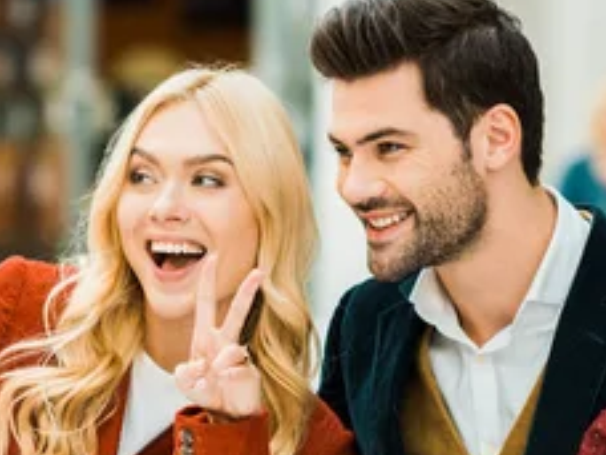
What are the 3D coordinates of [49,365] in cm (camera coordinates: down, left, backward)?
(15, 28, -285)

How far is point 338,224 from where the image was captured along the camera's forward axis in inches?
349

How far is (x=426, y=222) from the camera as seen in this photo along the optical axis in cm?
265

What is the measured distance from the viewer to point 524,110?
272 centimetres

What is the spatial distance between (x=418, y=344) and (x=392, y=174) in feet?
0.77

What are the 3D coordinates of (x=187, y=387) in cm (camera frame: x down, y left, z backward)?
(15, 11, -249)

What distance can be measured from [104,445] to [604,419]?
1.74ft

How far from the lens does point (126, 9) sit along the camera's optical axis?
52.2 ft

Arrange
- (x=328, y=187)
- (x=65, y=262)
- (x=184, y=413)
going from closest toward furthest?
(x=184, y=413) → (x=65, y=262) → (x=328, y=187)

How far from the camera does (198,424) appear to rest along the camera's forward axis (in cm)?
249

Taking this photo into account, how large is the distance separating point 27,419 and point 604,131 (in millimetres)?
7245

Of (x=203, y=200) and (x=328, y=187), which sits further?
(x=328, y=187)

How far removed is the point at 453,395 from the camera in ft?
9.08

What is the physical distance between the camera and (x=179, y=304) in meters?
2.75

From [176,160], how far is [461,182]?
1.02ft

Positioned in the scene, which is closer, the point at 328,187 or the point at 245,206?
the point at 245,206

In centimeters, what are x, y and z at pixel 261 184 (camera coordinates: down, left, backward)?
(-4, 4, -278)

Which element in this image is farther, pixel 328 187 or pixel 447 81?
pixel 328 187

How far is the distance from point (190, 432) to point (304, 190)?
434 millimetres

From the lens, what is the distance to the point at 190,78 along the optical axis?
9.30 feet

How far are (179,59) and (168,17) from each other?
317mm

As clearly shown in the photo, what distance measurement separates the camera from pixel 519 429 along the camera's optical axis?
270 centimetres

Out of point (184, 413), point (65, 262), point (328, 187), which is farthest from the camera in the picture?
point (328, 187)
